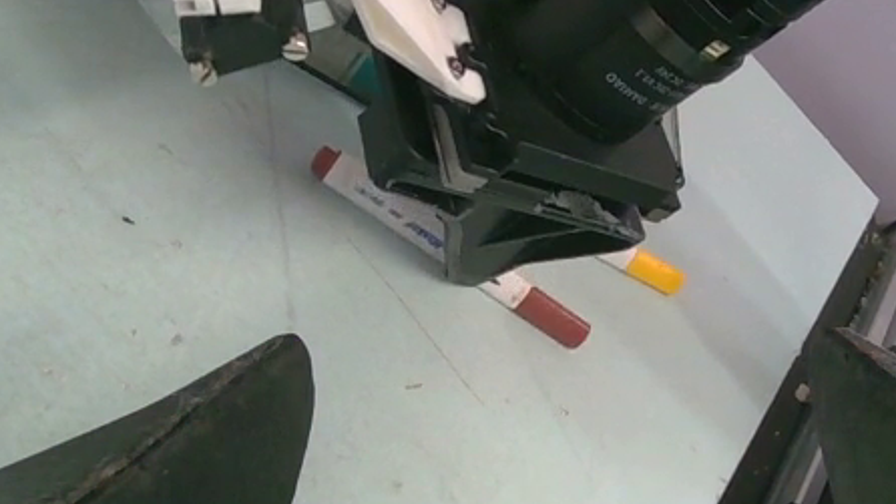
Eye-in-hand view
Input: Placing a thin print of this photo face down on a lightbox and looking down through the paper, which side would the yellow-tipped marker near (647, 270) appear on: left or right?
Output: left
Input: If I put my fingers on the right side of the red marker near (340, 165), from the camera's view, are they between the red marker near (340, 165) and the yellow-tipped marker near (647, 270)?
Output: yes
